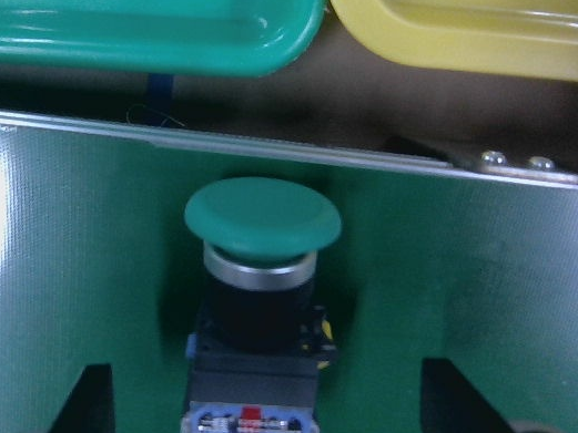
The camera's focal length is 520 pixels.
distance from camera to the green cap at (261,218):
13cm
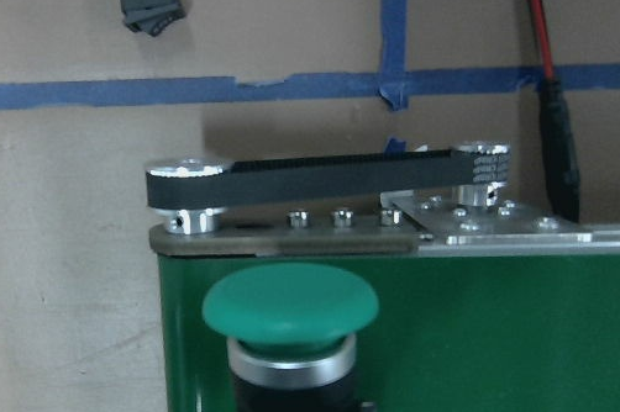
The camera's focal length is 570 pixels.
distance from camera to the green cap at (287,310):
13cm
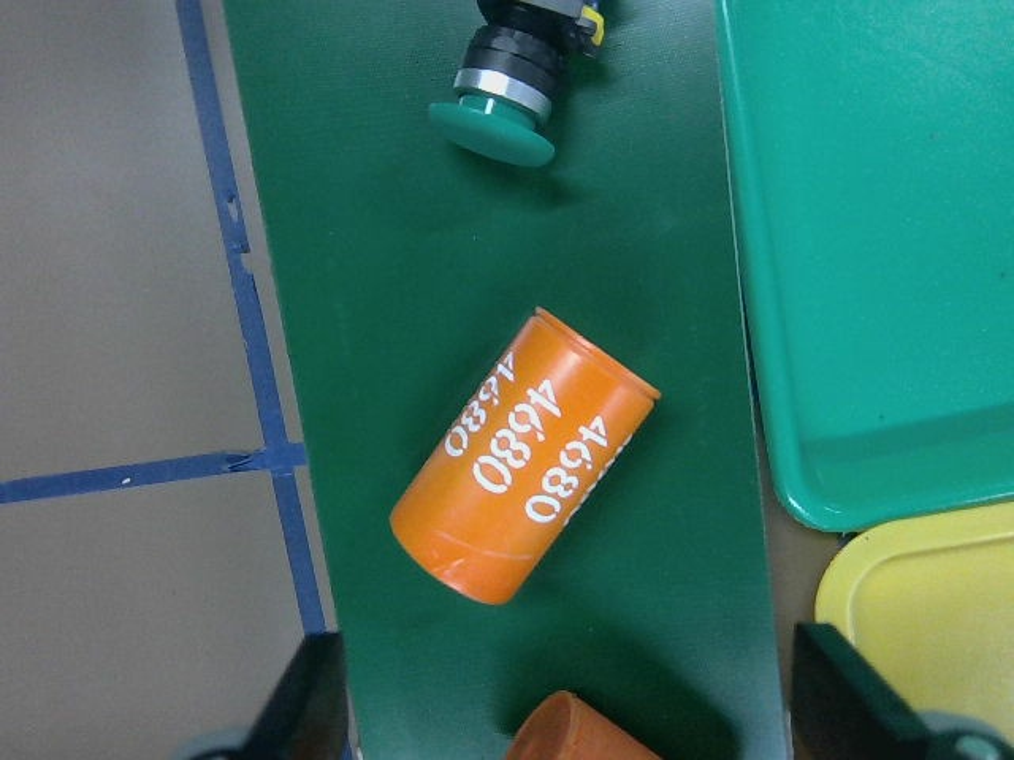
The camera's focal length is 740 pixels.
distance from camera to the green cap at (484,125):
21cm
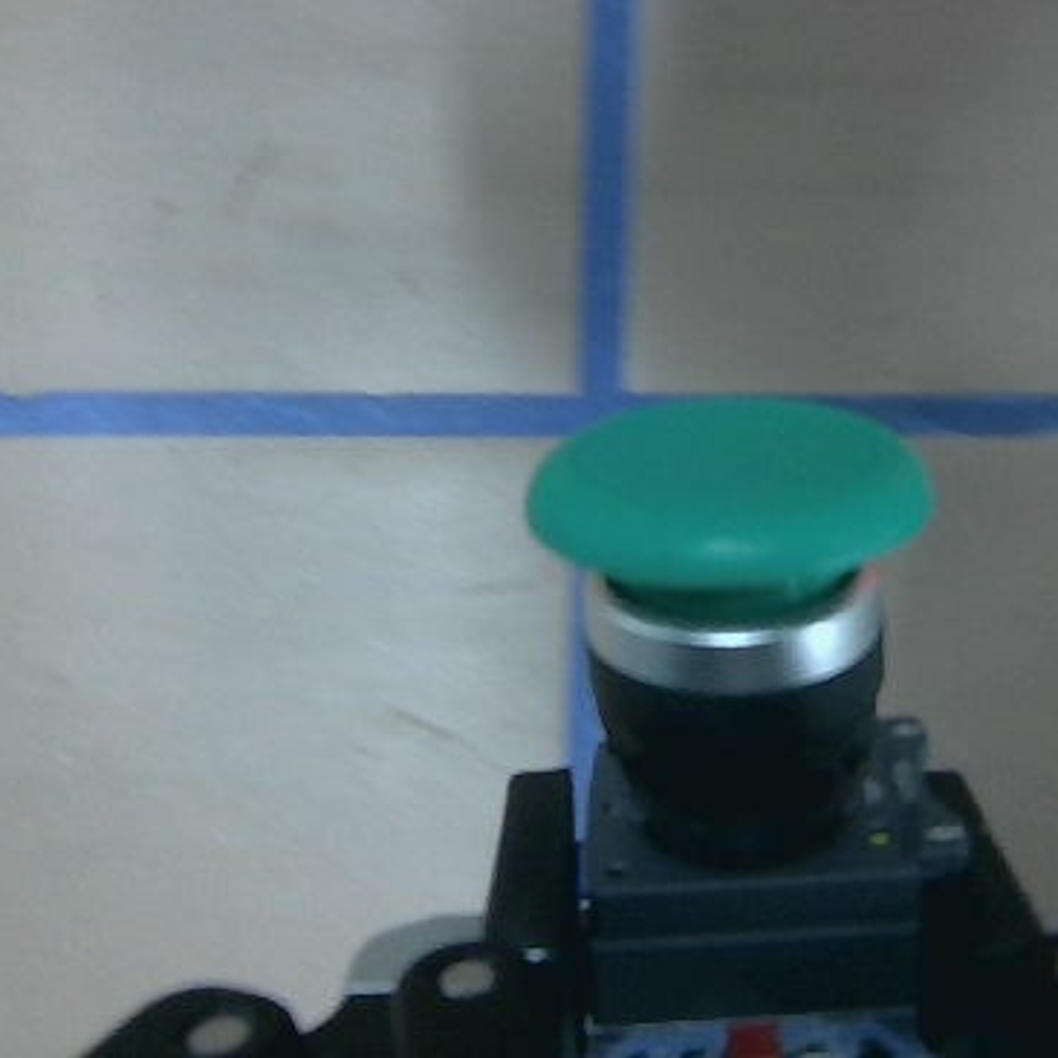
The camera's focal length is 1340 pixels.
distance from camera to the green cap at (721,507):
13cm
